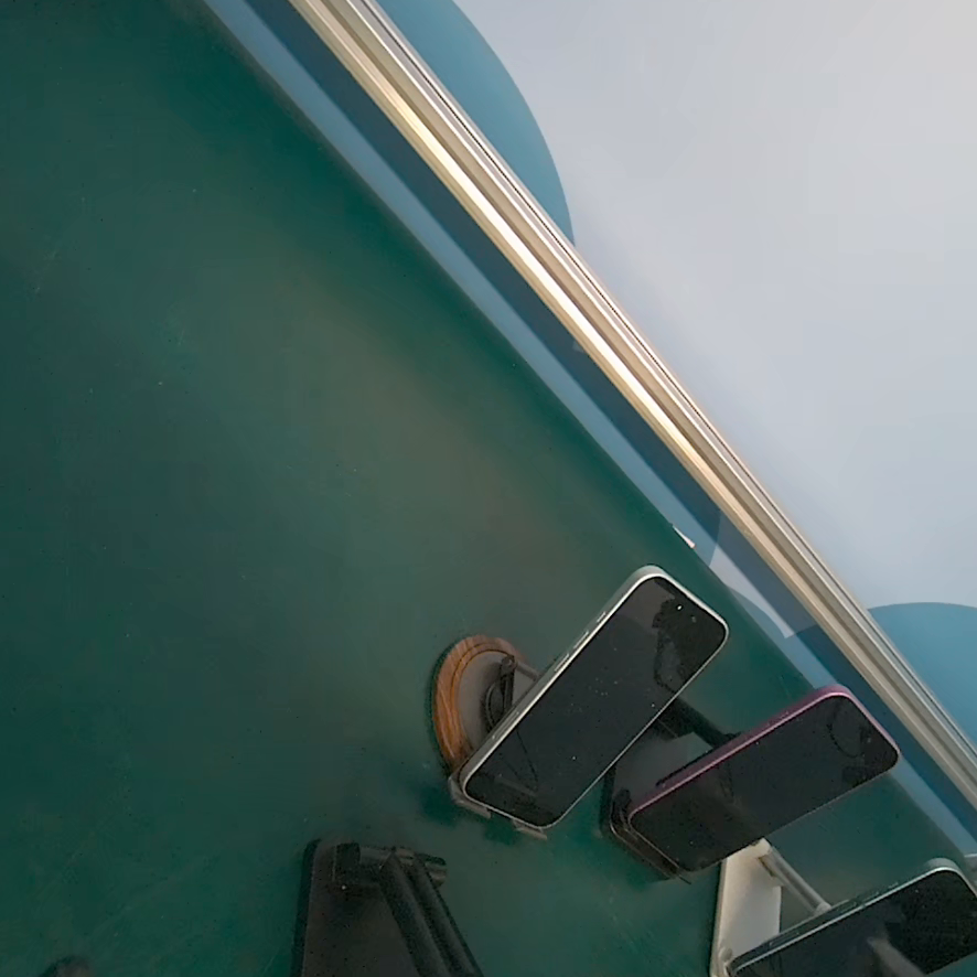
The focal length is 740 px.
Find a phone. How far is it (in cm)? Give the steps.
Position in the image: (657, 632)
Edge pixels: (494, 812), (691, 596)
Apparent size = sqrt((691 - 494)^2 + (812 - 596)^2) = 292 px
Actual size: about 14.3 cm
Depth = focal length * actual size / apparent size = 740 * 14.3 / 292 = 36.2 cm
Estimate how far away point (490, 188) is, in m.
0.473
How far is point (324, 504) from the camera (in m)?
0.391
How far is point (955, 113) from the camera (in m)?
0.417
